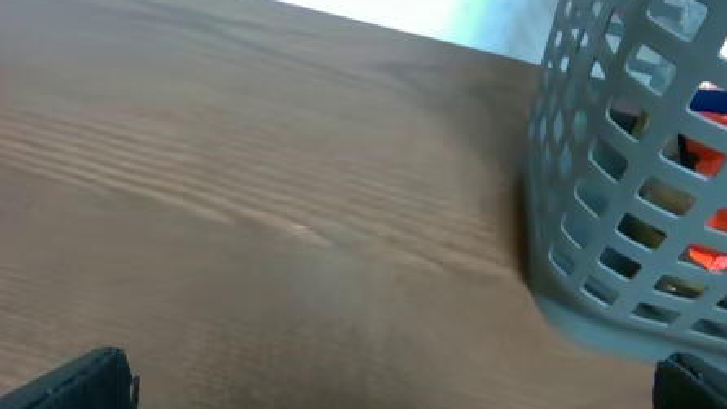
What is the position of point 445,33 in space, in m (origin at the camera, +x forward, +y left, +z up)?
(0.597, -0.095, 0.196)

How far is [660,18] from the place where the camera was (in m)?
0.193

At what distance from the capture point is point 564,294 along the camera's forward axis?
29.4cm

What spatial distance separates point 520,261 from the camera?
1.154 ft

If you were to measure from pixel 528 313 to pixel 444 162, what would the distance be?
0.488ft

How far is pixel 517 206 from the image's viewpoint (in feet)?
1.297

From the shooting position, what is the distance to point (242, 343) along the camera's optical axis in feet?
0.897

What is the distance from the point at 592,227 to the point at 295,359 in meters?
0.161

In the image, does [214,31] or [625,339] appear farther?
[214,31]

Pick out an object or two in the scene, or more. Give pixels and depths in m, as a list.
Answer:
- container (605, 225): 0.243 m

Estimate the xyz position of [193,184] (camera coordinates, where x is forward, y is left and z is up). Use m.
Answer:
(0.354, 0.111, 0.013)

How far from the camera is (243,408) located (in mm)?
248

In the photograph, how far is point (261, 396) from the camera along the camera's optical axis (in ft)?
0.832

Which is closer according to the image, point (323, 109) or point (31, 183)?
point (31, 183)

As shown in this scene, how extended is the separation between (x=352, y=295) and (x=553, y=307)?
120 millimetres

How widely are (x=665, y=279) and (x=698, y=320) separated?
0.030 m

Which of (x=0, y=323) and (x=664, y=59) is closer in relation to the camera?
(x=664, y=59)

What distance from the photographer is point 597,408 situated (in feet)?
0.911
